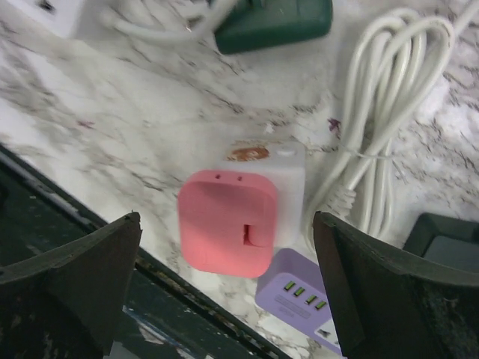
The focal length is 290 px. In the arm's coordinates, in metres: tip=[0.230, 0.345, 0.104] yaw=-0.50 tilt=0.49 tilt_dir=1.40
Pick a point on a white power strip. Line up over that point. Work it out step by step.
White power strip: pixel (72, 19)
Where the gripper would land: (236, 205)
Offset right in the image ≈ -0.108 m
Offset up in the image ≈ 0.102 m
Image right, in the arm's axes = (cos(yaw), sin(yaw)) = (cos(-0.50), sin(-0.50)) = (0.878, -0.479)
Image up, in the arm's axes = (-sin(yaw), cos(yaw)) = (0.479, 0.878)
Move = offset right × image right + offset up × image up = -0.108 × (0.878, -0.479) + 0.102 × (0.479, 0.878) = (-0.046, 0.141) m
Goal = tip + move = (0.230, 0.345) + (-0.046, 0.141) = (0.184, 0.486) m
Length of the move = √((-0.046)² + 0.141²) = 0.148 m
Lined up before the move (within 0.02 m)? 0.148 ≥ 0.02, so no
